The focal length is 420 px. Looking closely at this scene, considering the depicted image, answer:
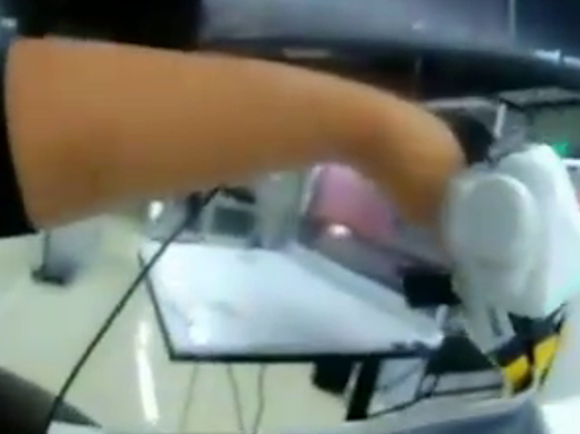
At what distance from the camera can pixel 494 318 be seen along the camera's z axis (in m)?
0.239

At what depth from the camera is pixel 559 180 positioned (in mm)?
167

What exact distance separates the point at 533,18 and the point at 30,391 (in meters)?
0.853

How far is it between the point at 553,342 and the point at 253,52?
1.642ft

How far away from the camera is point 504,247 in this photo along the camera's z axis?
0.157m

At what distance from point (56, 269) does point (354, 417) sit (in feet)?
10.164

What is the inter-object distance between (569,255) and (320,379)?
7.288ft

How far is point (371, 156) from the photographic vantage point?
0.705 ft

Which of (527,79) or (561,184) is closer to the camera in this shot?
(561,184)

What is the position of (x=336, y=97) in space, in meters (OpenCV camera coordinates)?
(0.025, -0.061, 0.209)

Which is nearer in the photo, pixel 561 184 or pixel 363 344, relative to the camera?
pixel 561 184

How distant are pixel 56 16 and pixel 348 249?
4.243m

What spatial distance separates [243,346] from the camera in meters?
0.300

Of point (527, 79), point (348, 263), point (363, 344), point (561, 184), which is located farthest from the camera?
point (348, 263)

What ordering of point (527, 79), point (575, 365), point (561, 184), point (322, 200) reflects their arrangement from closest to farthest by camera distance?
point (561, 184), point (527, 79), point (322, 200), point (575, 365)

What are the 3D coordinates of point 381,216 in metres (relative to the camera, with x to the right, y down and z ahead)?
(0.109, -0.002, 0.492)

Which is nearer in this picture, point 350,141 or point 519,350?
point 350,141

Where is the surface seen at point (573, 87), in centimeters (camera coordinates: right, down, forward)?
(31.1, -14.7, 36.6)

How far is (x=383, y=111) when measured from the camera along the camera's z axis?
0.684ft

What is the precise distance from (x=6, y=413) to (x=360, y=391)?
529 mm

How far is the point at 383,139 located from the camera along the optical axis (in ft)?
0.683

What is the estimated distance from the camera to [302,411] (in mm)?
1907

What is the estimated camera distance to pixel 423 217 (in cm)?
20.8
